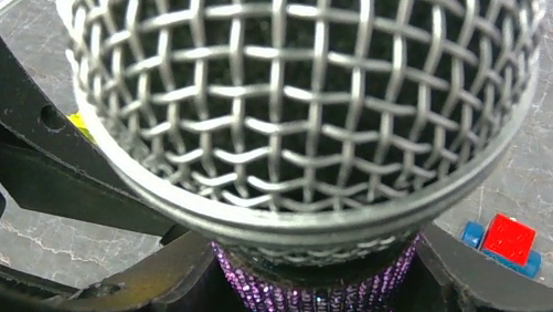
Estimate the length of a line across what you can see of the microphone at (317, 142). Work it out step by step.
Actual span ≈ 5.4 cm
Edge pixels: (96, 142), (508, 142)
Span in the image = 508 - 96 = 412 px
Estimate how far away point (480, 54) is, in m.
0.055
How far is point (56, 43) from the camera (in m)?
0.525
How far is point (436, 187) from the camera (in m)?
0.061
